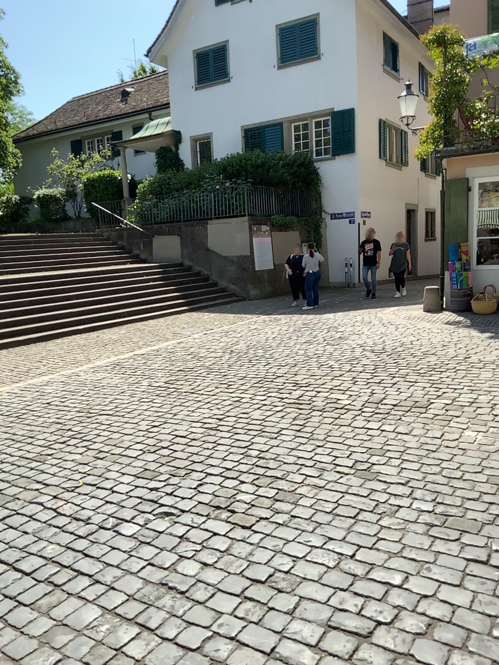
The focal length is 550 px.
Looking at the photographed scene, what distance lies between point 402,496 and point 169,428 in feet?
7.12

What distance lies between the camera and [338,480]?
3580 mm

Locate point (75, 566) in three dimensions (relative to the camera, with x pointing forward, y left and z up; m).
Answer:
(2.87, 0.91, -1.23)

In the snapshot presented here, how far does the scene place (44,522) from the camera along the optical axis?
331 cm

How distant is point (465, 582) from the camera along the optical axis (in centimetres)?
248

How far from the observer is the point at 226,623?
2346 millimetres

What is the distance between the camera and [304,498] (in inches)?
134

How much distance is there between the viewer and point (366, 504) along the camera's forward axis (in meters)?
3.25

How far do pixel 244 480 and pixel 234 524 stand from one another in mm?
523

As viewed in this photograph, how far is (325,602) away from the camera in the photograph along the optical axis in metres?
2.42

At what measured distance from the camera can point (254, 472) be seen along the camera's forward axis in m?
3.77

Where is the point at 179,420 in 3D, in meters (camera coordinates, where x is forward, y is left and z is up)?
(4.93, 0.64, -0.81)

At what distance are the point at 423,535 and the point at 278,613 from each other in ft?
3.09

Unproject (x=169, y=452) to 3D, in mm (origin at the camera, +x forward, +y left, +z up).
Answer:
(4223, 624, -930)

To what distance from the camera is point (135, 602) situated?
2545 millimetres
